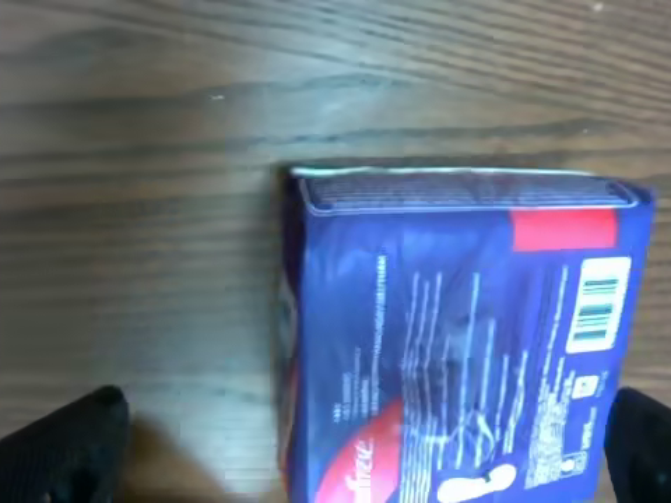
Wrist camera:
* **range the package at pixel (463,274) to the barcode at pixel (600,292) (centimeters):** 5.1
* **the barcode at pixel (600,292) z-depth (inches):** 5.9
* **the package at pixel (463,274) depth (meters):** 0.136
